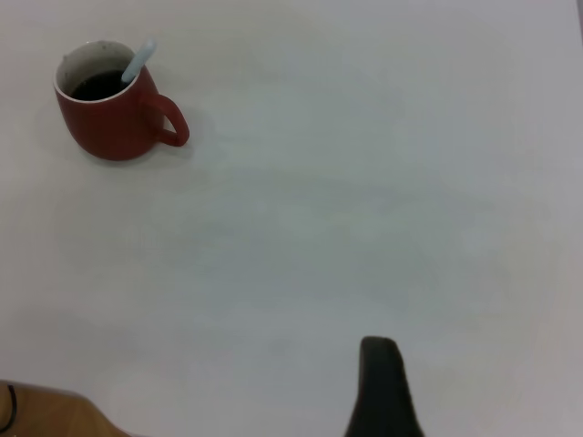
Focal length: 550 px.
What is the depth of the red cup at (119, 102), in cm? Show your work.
Actual size: about 9.4 cm
Endpoints: (76, 139), (151, 77)
Apparent size = sqrt((151 - 76)^2 + (139 - 77)^2) = 97 px
Distance = focal length * actual size / apparent size = 550 * 9.4 / 97 = 53.3 cm
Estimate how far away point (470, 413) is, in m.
0.45
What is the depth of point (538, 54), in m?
0.65
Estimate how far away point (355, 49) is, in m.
0.65
